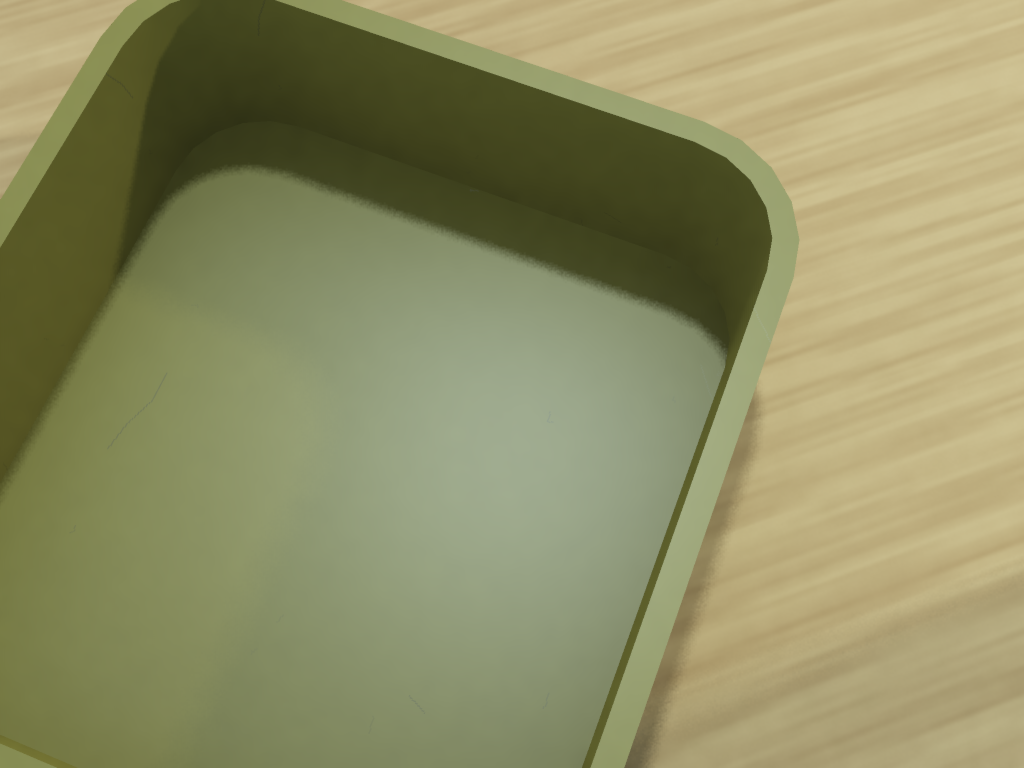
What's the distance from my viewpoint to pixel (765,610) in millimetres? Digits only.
286
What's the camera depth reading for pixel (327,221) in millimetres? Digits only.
316
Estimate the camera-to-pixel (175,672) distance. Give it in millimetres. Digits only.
276
